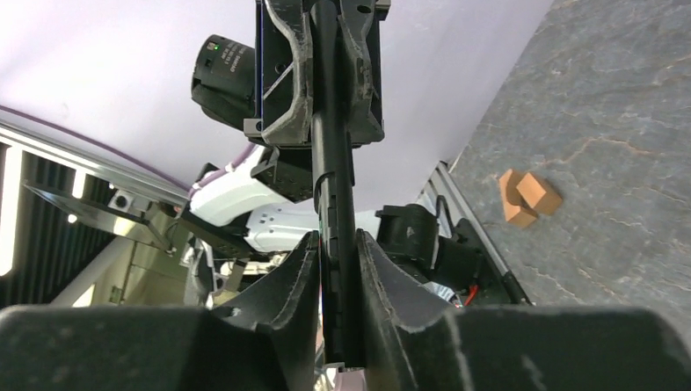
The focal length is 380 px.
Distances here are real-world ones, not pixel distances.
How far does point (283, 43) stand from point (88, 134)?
2.407 ft

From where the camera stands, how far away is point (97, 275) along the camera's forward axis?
3.229 meters

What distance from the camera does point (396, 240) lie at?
0.463m

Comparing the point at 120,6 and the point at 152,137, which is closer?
the point at 120,6

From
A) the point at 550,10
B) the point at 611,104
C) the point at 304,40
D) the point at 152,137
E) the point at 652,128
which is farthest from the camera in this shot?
the point at 152,137

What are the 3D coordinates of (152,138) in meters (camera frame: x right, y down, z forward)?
(-0.388, -0.115, 0.755)

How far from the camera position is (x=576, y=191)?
1.347ft

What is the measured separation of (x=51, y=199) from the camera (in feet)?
2.269

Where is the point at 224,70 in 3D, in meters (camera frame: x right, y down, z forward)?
(-0.089, -0.092, 0.279)

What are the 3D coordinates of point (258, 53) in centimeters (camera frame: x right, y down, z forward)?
(-4.9, -8.1, 21.5)

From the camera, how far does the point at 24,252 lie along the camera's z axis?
8.344ft

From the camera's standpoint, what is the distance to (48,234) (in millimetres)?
2718

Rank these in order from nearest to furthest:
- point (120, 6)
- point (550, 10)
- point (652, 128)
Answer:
point (652, 128)
point (550, 10)
point (120, 6)

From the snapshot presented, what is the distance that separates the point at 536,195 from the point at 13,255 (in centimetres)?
315.4

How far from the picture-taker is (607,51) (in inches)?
17.52

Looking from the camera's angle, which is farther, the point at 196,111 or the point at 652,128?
the point at 196,111

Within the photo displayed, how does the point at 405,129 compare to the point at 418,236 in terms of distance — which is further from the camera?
the point at 405,129

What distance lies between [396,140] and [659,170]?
47.5 cm

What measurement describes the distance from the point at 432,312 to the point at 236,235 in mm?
495

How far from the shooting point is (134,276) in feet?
12.282

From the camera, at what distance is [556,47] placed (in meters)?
0.546

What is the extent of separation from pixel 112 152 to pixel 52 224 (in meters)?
2.594

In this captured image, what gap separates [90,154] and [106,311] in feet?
2.921
